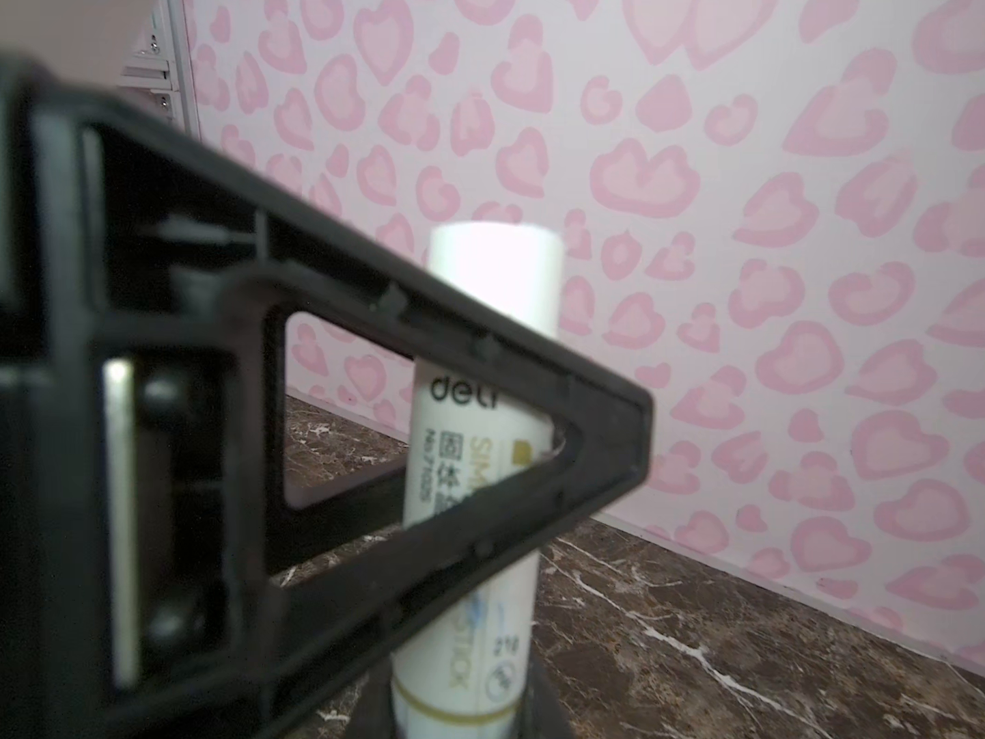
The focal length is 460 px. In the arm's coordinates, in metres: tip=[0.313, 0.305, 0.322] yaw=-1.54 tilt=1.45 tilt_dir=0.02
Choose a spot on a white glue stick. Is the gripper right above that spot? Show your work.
White glue stick: at (498, 277)
Spot straight below the gripper: (446, 647)
Error right in the image ~ 0.003 m
Error up in the image ~ 0.017 m
Image right, in the arm's axes = (cos(yaw), sin(yaw)) = (cos(-1.54), sin(-1.54)) = (0.031, -1.000)
Image up, in the arm's axes = (-sin(yaw), cos(yaw)) = (1.000, 0.031)
Move = error right * image right + error up * image up = 0.003 * (0.031, -1.000) + 0.017 * (1.000, 0.031) = (0.017, -0.002) m
New position = tip + move = (0.313, 0.305) + (0.017, -0.002) = (0.330, 0.303) m
Distance to move = sqrt(0.017**2 + (-0.002)**2) = 0.017 m
Lined up (within 0.02 m)? 0.017 < 0.02, so yes
